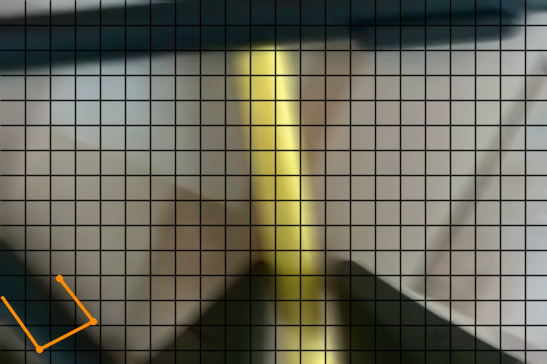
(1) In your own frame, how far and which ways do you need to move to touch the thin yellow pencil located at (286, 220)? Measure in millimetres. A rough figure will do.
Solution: Left: 6 mm; up: 19 mm; back: 7 mm
